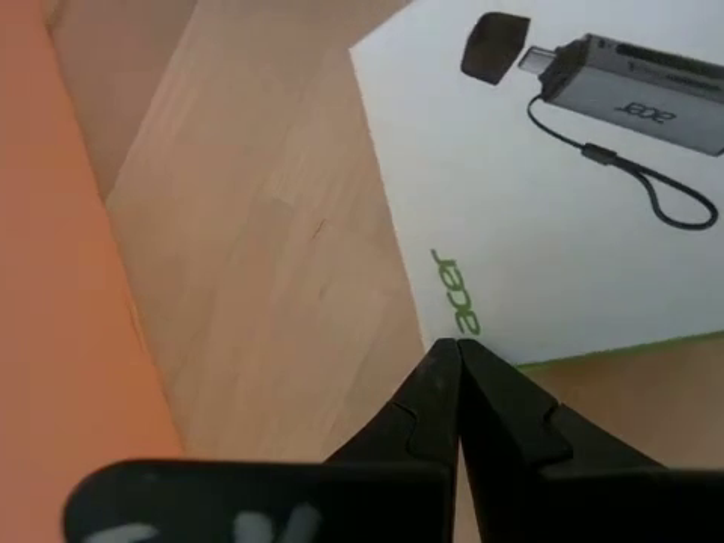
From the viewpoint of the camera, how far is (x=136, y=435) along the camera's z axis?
12.2 centimetres

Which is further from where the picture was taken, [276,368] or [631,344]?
[276,368]

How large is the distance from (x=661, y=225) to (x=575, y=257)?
0.02 meters

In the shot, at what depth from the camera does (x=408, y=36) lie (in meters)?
0.11

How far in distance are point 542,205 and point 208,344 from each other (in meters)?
0.09

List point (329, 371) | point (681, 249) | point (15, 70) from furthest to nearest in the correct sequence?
point (15, 70)
point (329, 371)
point (681, 249)

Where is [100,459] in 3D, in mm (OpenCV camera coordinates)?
(-60, 43, 115)

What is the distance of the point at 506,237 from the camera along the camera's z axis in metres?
0.10

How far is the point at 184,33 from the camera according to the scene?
14.4 cm

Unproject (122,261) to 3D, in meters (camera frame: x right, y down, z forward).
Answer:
(-0.066, -0.003, 0.140)

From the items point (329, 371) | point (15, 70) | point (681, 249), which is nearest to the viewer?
point (681, 249)

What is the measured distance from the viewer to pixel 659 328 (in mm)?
88

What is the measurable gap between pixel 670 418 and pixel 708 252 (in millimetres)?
37

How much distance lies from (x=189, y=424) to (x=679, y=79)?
13.4cm

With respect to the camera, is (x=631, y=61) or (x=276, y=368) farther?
(x=276, y=368)

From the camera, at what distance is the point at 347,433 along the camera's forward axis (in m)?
0.12

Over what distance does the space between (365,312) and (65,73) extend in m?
0.12

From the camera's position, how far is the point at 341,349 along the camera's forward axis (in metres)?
0.12

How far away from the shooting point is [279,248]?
0.13m

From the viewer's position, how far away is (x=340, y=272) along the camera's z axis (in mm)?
123

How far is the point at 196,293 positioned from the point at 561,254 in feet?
0.30

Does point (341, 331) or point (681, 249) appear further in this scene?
point (341, 331)

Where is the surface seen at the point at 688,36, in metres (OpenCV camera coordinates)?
(0.062, -0.044, 0.088)
